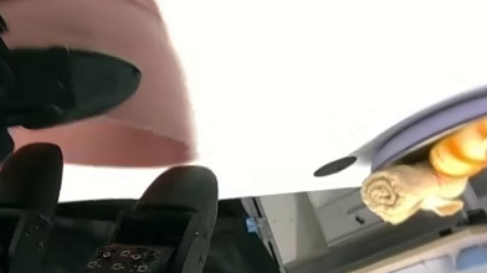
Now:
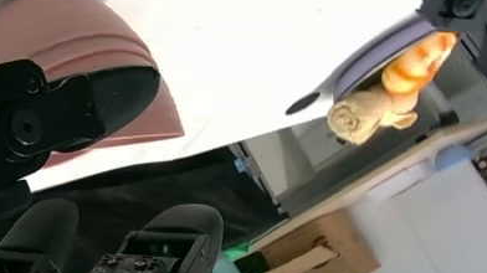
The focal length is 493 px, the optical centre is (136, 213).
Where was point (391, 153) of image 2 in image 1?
[413, 242]
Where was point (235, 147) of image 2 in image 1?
[248, 202]
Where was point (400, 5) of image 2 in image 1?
[471, 72]
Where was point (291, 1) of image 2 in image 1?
[350, 32]
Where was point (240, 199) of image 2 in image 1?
[245, 260]
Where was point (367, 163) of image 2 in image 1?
[384, 247]
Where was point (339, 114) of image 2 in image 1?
[376, 186]
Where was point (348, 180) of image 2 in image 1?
[361, 262]
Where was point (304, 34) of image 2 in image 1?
[356, 81]
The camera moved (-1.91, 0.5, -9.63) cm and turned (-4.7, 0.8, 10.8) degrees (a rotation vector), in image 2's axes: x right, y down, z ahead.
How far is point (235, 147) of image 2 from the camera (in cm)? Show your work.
Match in image 1: (248, 202)
Lens distortion: small
Corrected for the turn = (248, 202) rotated by (4.7, -0.8, -10.8) degrees = (234, 141)
Parallax in y = 141 − 147 = -6 px, too small to triangulate
Depth ≈ 126.0 cm
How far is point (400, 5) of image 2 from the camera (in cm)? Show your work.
Match in image 1: (471, 72)
Lens distortion: too large to triangulate
Depth ≈ 56.3 cm
